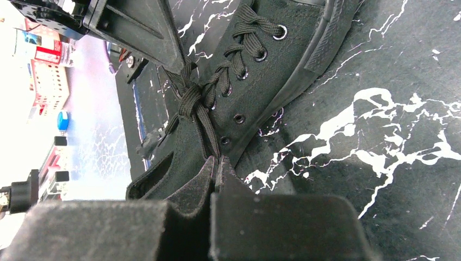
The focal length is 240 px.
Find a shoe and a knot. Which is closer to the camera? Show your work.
Shoe: pixel (284, 36), depth: about 14.0 cm
Knot: pixel (191, 98), depth: about 17.0 cm
Comparison: 14.0 < 17.0
Answer: shoe
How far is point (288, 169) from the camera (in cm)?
18.0
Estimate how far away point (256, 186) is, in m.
0.200
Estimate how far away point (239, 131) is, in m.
0.173
